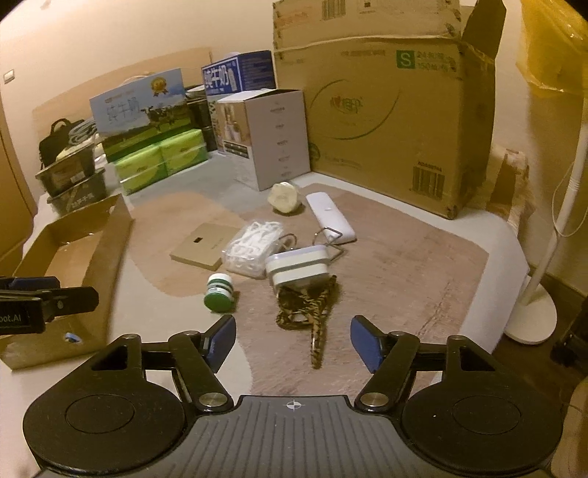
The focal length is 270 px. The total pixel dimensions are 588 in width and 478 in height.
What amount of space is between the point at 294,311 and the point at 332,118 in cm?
36.7

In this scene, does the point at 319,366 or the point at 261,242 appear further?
the point at 261,242

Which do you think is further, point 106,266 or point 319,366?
point 106,266

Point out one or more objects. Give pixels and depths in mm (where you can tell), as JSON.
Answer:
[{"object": "white lidded case", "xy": [298, 267], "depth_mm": 263}, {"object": "open cardboard tray", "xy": [107, 250], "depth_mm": 346}, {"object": "flat tan box", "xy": [204, 245], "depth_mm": 383}, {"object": "large cardboard carton", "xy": [389, 121], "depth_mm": 372}, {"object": "white remote", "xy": [330, 217], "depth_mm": 388}, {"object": "patterned cord", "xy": [307, 313]}]

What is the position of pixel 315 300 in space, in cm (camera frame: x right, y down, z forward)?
(2.2, 4.6, 26.5)

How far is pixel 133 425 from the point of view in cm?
4.2

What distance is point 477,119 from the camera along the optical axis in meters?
0.329

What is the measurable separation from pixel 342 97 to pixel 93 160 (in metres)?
0.686

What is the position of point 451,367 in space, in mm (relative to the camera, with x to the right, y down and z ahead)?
(45, 33, 65)

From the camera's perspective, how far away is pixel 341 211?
0.433m

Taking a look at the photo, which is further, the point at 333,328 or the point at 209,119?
the point at 209,119

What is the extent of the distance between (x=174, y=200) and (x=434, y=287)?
1.715 feet

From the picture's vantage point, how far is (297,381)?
221mm

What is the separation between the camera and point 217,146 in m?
0.801

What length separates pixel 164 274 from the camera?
1.166 feet

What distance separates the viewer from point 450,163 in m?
0.331

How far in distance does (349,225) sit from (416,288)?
130 millimetres

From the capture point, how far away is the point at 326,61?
1.281 feet
